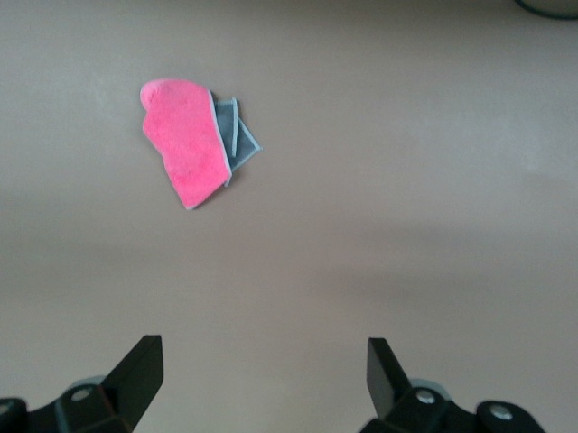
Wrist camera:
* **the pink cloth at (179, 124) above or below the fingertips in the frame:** above
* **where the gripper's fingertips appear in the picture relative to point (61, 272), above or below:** below
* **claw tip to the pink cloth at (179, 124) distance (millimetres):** 408
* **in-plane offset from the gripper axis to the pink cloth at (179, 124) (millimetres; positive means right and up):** (-144, 153)
